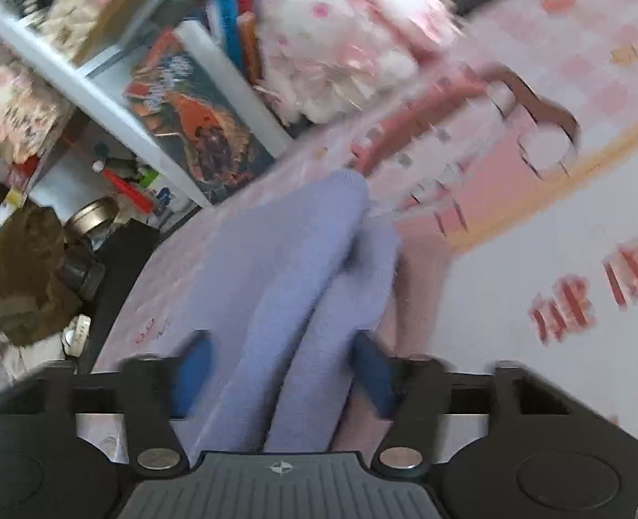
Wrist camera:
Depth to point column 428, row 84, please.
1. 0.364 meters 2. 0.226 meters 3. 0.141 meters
1. 0.364 meters
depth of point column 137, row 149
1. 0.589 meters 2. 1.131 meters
1. 0.589 meters
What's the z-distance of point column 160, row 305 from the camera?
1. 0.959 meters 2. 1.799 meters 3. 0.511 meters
3. 0.511 meters
